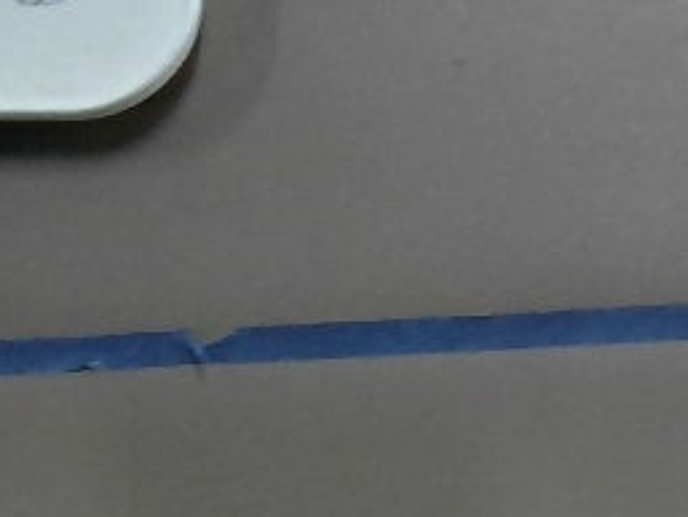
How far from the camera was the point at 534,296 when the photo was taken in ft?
1.10

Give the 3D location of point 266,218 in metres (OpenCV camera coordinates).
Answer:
(-0.021, -0.011, 0.353)

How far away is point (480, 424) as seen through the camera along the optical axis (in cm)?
33.0

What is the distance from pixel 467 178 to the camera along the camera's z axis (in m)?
0.34

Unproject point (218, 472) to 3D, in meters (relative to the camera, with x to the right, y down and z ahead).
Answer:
(-0.034, 0.058, 0.340)

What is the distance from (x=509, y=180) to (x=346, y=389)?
0.07 meters

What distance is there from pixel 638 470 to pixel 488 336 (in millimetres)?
54

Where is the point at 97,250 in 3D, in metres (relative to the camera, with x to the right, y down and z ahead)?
(-0.068, -0.002, 0.359)

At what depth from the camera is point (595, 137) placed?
0.34 m

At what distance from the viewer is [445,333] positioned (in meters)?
0.34

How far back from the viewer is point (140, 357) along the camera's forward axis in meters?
0.35

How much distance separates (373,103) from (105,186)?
78 millimetres

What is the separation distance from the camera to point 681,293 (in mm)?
328

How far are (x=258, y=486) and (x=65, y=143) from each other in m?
0.11

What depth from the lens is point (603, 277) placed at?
332mm

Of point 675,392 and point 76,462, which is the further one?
point 76,462

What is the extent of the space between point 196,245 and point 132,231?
0.02 m

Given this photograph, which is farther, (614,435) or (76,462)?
(76,462)

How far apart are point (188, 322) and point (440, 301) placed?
0.07m

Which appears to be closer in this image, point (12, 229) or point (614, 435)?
point (614, 435)

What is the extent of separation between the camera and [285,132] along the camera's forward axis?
0.36m
